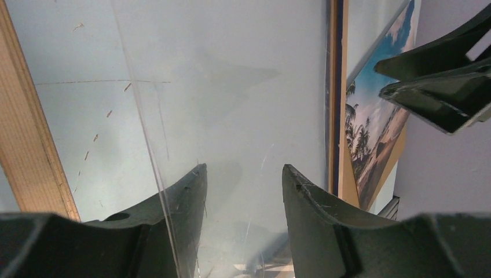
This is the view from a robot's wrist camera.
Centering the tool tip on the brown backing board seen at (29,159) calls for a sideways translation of 104 mm to the left.
